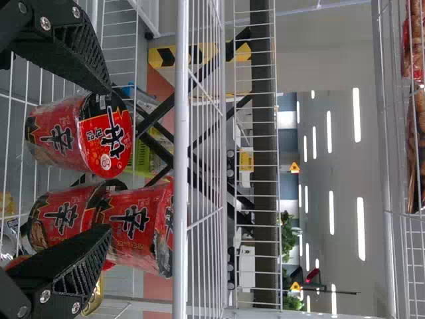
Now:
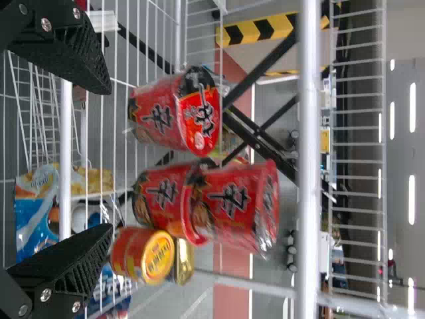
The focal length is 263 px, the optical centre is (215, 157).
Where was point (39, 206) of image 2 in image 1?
out of view
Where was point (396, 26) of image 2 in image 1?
[318, 62]
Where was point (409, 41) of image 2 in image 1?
[327, 76]
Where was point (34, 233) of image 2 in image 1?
out of view
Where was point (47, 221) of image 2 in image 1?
out of view
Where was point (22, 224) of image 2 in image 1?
out of view
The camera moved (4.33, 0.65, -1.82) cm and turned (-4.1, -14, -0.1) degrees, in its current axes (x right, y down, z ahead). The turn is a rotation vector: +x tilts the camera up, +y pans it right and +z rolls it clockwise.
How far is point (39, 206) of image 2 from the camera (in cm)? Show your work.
Same point in image 1: out of view, so can't triangulate
Estimated depth ≈ 43.3 cm
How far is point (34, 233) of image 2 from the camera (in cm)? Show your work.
Same point in image 1: out of view, so can't triangulate
Estimated depth ≈ 41.4 cm
